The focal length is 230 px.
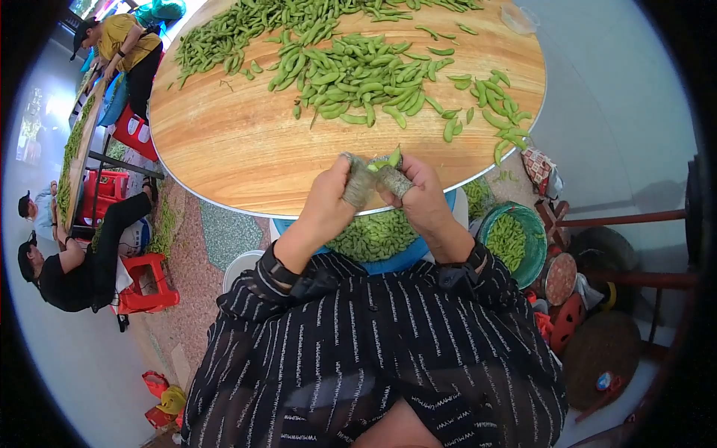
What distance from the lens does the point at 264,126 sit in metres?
0.352

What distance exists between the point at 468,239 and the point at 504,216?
2.239ft

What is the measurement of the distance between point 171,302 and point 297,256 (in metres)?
1.622

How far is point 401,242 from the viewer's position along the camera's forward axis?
517 mm

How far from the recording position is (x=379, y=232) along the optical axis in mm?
525

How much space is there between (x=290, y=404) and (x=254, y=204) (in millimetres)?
293

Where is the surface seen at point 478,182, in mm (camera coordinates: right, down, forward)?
(627, -163, 1038)

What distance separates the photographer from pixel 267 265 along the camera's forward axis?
0.879 ft

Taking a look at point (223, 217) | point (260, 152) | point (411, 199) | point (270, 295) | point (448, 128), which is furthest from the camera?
point (223, 217)

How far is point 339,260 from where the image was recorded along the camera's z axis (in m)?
0.475

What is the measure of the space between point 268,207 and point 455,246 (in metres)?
0.273

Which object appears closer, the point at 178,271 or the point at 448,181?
the point at 448,181

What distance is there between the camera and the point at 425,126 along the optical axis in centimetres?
32.9

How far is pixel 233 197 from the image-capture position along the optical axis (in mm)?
348

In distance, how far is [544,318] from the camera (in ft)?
2.077

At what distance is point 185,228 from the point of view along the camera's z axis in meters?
1.177

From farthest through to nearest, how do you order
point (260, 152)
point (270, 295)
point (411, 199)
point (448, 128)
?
point (260, 152) > point (448, 128) > point (270, 295) > point (411, 199)

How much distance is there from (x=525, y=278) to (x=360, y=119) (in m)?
0.841

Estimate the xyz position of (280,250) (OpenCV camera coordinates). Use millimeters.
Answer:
(-88, 42, 258)

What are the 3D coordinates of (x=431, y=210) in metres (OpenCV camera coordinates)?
(0.081, -0.004, 0.235)

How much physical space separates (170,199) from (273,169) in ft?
4.796

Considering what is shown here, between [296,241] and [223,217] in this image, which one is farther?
[223,217]

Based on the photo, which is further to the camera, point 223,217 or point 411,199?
point 223,217
